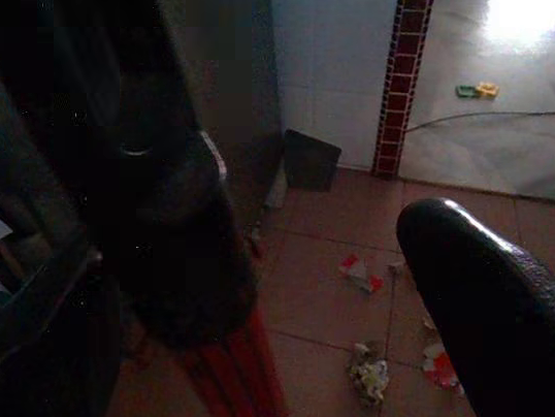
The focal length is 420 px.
[request] Check whether the width of the litter at [367, 371] is under 0.04 m.
[reply] Nope.
[request] What would the litter at [367, 371] measure tip to tip? A rough figure will do. Tell me briefly.
[reply] I'd say 0.11 m.
[request] What is the distance between the camera and the litter at [367, 371]? A rough figure will do. Tell me briefly.
[reply] The litter at [367, 371] sits about 0.80 m away.
